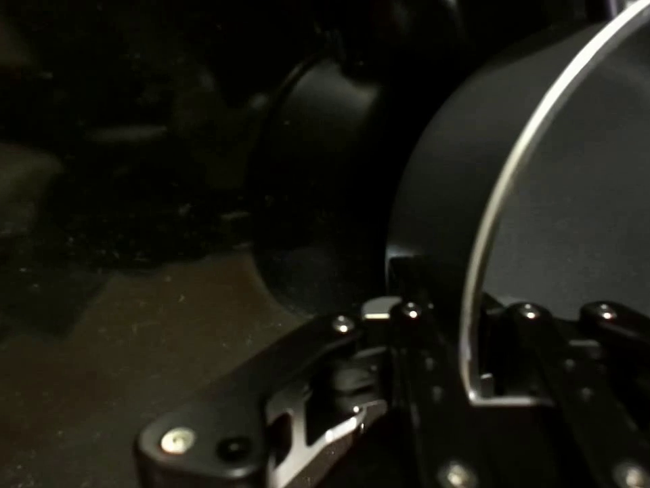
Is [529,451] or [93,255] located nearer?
[529,451]

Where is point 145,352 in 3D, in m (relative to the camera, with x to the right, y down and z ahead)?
(-0.064, 0.039, 0.181)

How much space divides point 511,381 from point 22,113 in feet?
0.495

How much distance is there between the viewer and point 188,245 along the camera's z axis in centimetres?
17.9

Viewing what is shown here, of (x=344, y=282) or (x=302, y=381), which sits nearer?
(x=302, y=381)

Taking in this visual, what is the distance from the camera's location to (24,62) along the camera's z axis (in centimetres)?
14.5

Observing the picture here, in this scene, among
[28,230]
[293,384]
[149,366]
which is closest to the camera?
[293,384]

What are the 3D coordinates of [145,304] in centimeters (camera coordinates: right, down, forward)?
(-6.3, 2.1, 17.7)

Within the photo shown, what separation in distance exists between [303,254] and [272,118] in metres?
0.055

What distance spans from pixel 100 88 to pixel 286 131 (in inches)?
2.47

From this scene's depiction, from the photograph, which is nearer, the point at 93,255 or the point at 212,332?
the point at 93,255

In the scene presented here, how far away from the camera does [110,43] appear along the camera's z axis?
0.153 m

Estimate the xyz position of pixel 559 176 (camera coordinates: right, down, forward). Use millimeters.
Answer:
(93, -27, 195)

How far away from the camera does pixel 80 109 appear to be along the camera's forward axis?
0.154 meters

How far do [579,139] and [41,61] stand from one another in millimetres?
187

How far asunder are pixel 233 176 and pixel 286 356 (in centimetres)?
9.1

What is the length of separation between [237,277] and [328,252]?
3.9 cm

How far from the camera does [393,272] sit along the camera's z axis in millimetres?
162

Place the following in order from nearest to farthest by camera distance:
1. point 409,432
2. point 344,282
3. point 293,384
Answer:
point 409,432, point 293,384, point 344,282

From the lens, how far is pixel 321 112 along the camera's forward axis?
0.190 meters

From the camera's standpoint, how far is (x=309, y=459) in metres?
0.108

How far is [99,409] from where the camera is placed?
0.178 m

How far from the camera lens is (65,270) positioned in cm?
16.2
